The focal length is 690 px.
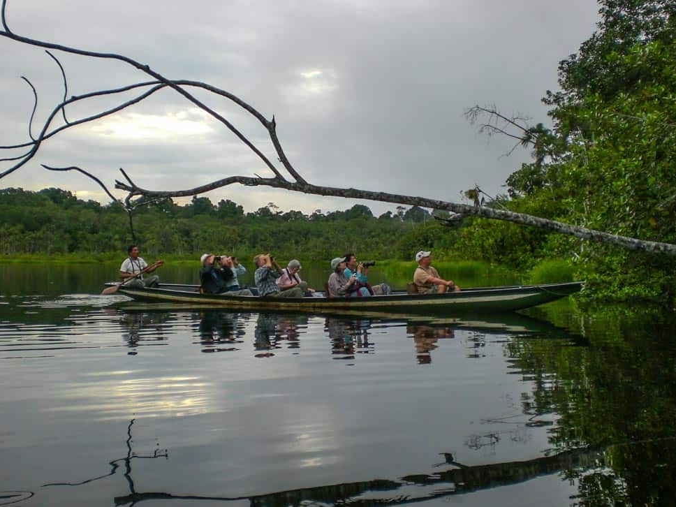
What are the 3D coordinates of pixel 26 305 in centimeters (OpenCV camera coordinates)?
(-779, 130, 1725)

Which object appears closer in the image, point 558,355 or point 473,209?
point 473,209

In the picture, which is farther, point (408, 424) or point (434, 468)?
point (408, 424)

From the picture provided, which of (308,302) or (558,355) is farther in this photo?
(308,302)

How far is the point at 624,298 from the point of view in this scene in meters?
16.7

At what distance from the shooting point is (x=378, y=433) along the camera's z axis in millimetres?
5186

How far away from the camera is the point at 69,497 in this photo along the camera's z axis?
3.92m

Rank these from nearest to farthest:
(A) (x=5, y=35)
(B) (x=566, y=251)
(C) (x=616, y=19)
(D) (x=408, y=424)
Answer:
(A) (x=5, y=35) < (D) (x=408, y=424) < (B) (x=566, y=251) < (C) (x=616, y=19)

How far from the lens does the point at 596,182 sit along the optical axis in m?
11.0

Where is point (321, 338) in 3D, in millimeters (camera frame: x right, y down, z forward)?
(-266, 1375, 11135)

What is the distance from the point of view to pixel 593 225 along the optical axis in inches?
401

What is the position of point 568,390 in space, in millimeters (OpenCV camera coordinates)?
(2234, 1328, 6635)

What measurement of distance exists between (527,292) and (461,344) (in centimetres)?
422

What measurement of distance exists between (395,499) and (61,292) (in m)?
21.2

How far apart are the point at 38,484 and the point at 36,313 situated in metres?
11.9

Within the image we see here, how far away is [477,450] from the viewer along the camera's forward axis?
15.6ft

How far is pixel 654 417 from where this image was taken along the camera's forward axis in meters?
5.50

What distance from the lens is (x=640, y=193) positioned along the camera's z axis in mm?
8672

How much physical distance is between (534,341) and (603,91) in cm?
1910

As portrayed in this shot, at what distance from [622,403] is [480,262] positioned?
2590cm

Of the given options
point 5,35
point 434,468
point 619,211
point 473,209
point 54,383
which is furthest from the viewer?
point 619,211

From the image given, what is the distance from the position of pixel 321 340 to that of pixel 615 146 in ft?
18.7

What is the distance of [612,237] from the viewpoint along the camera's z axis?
3850mm
